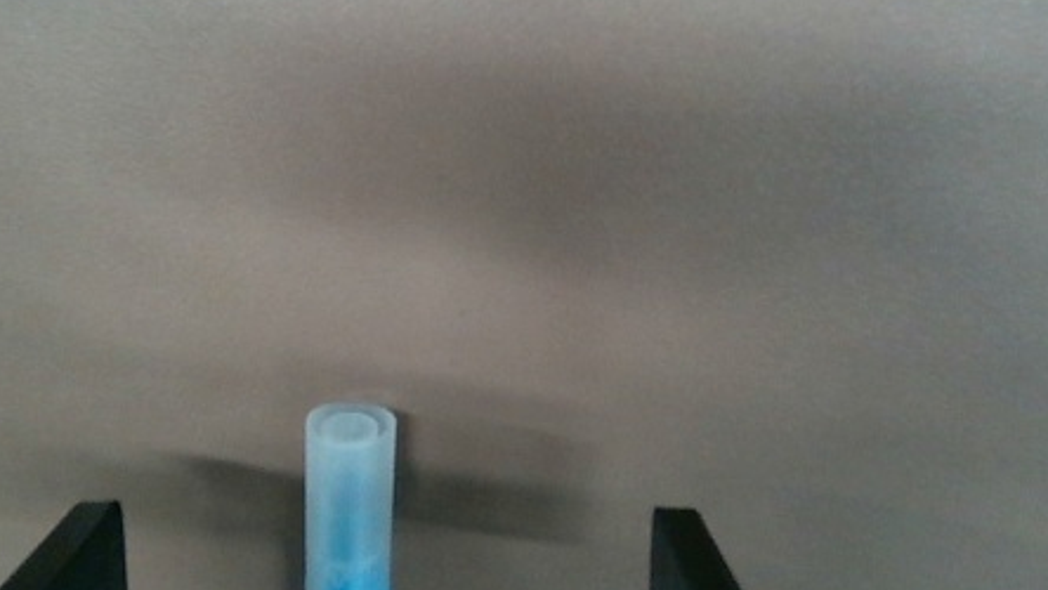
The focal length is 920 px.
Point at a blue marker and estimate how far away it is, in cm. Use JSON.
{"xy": [350, 437], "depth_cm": 15.7}
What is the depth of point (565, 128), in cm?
14.7
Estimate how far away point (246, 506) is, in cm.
16.9
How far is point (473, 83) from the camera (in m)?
0.15
